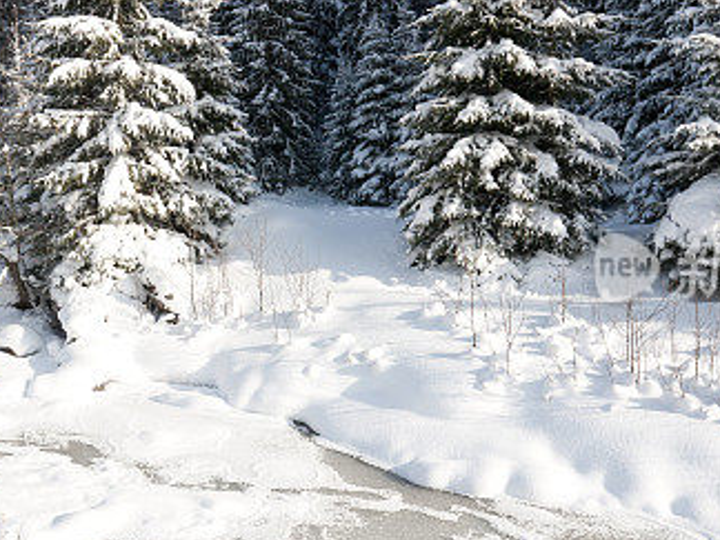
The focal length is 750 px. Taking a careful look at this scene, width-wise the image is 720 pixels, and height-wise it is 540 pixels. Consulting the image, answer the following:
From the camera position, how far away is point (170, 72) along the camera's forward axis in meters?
14.1

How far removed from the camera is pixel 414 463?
8.77 meters

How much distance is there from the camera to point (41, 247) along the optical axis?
1430cm

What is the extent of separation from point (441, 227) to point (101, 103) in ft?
22.5

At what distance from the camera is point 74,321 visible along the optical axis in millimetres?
12711

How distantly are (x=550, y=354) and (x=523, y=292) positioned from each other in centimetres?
310

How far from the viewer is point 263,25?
24841 millimetres

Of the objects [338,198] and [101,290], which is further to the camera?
[338,198]

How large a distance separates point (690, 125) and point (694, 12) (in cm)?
223

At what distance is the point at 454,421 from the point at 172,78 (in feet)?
28.2

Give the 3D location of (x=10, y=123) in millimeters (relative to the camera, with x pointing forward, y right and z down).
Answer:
(14126, -7110, -3009)

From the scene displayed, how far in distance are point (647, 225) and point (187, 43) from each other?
1126cm

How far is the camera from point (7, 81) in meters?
14.6

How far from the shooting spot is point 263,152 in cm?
2590

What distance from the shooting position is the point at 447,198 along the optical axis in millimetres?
14194

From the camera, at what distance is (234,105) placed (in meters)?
18.2

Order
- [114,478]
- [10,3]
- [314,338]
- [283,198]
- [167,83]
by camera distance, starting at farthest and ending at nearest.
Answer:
[10,3] > [283,198] > [167,83] > [314,338] > [114,478]

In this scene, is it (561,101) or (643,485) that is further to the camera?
(561,101)

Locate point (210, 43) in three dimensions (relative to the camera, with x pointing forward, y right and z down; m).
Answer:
(16.86, -3.50, -5.22)

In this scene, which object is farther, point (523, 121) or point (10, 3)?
point (10, 3)

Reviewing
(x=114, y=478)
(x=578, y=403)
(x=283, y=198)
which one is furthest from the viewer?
(x=283, y=198)

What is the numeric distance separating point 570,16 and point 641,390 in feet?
25.0

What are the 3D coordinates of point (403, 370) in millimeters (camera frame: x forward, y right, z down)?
(10459, 485, 1337)
